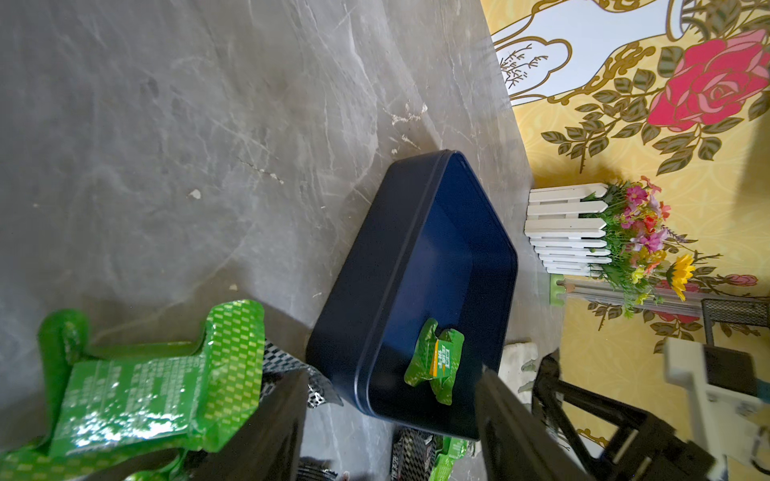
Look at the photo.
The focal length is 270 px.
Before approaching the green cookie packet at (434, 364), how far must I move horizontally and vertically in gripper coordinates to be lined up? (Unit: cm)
right 4.5 cm and down 12.9 cm
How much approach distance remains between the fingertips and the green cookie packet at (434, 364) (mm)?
around 110 mm
